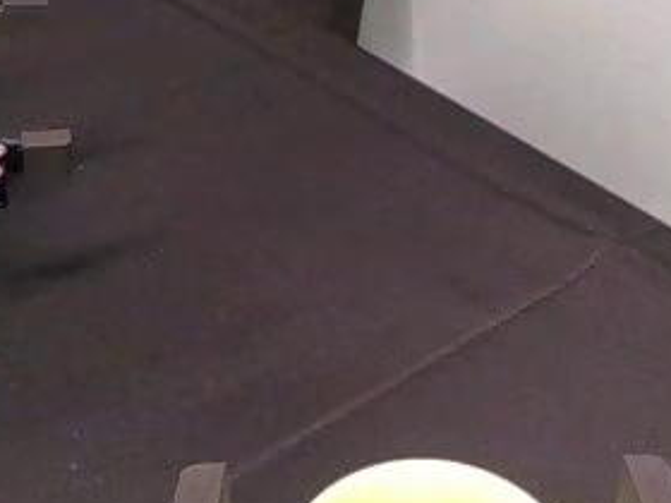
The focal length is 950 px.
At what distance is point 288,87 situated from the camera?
0.583 metres

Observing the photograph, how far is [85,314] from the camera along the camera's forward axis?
1.352 feet

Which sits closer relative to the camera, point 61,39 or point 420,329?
point 420,329

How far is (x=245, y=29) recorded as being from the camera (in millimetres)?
649

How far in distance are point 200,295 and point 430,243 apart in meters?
0.114

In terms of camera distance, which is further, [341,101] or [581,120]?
[581,120]

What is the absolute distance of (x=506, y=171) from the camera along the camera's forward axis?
0.511 metres

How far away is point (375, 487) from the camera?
209 mm

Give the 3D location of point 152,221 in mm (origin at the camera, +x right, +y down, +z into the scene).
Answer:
(-90, -15, 469)

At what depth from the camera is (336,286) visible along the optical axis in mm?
431

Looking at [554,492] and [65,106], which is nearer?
[554,492]

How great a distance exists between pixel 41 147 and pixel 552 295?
228 mm

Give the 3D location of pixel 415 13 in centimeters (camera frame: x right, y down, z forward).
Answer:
(8.7, -25.6, 100.9)

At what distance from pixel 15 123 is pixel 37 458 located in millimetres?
253

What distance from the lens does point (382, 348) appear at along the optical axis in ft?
1.311

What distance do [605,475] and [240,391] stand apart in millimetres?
143

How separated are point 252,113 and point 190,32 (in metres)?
0.123

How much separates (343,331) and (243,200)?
4.38 inches

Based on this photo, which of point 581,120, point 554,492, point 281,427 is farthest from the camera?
point 581,120

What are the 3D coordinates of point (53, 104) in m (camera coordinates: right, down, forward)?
(-0.166, -0.087, 0.560)

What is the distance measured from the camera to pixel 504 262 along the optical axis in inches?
17.58

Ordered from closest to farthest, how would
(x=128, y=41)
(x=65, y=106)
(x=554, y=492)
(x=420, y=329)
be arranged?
(x=554, y=492) → (x=420, y=329) → (x=65, y=106) → (x=128, y=41)

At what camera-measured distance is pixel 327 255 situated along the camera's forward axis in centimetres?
45.0
